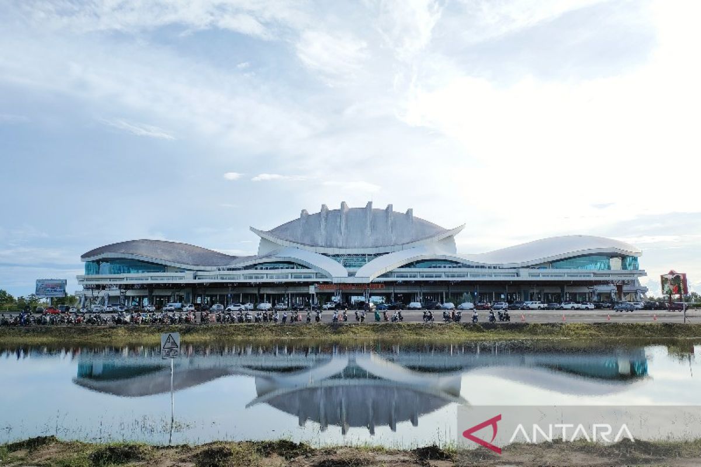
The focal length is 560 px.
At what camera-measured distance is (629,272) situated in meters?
72.6

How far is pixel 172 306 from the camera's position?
2665 inches

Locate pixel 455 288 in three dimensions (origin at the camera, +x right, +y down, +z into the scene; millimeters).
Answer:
(14065, 7405, 74750)

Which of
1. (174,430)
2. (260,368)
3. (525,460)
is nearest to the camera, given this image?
(525,460)

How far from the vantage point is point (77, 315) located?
163 ft

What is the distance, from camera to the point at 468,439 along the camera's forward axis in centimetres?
1328

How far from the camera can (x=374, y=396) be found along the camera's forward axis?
19.3 m

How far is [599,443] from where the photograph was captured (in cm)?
1223

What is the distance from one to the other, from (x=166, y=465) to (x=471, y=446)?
658cm

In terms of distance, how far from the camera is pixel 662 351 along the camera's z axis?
3009 centimetres

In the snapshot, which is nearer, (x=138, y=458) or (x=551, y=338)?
(x=138, y=458)

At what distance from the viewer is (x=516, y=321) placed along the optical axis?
41.3m

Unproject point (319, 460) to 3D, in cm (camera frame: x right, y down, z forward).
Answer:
(-64, 468, 1150)

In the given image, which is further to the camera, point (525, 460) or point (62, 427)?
point (62, 427)

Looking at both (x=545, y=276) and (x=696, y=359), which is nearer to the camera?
(x=696, y=359)

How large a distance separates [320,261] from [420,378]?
2171 inches

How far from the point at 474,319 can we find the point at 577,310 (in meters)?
21.0

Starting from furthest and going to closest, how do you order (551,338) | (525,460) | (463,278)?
(463,278), (551,338), (525,460)

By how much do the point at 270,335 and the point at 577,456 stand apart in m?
28.8

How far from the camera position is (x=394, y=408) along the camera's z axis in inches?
688

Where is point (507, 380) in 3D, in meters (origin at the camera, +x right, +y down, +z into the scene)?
(6.11, 5.72, 21.70)

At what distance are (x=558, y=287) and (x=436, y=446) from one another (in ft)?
226

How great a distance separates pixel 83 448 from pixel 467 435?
356 inches
